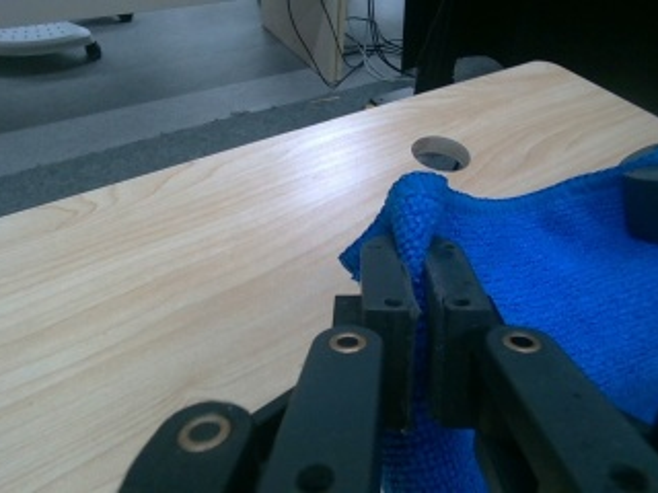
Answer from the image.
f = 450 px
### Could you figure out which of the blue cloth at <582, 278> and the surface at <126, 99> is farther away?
The surface at <126, 99>, by depth.

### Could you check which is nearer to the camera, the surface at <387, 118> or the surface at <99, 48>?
The surface at <387, 118>, it seems.

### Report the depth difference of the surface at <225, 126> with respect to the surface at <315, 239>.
It's 43.3 inches deeper.

